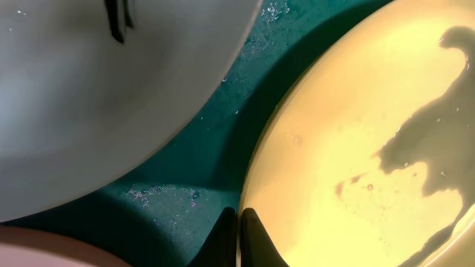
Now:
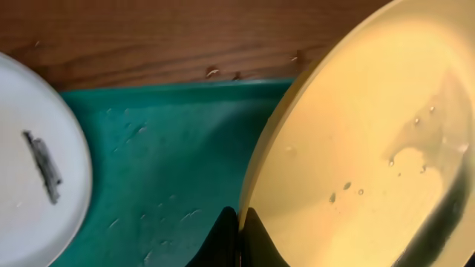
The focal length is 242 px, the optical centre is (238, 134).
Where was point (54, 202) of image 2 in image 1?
[120, 40]
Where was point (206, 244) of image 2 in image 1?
on the gripper
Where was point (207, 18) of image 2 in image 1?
out of view
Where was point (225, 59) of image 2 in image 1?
out of view
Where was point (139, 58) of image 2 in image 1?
out of view
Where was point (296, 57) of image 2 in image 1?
out of view
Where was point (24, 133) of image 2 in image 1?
out of view
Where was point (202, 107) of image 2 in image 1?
out of view
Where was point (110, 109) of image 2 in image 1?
out of view
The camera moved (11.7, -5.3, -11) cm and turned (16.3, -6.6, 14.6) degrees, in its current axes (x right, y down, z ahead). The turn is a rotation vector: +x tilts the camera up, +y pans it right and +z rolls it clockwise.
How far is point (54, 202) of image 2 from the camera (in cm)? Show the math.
In image 1: (120, 40)
Lens distortion: small
Without the rotation = (120, 40) rotated by (-16.3, 6.6, -14.6) degrees = (148, 141)
Disparity in x = 148 - 54 = 94 px
Pixels from centre = 148 - 238 = -90 px
Depth = (focal length * move right - pixels from centre * move ahead) / disparity = (242 * 11.7 - (-90) * (-11)) / 94 = (2831.4 - 990) / 94 = 1841.4 / 94 = 19.6 cm
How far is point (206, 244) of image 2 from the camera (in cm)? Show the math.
In image 1: it moves with the camera, so can't triangulate
Estimated depth ≈ 6.5 cm
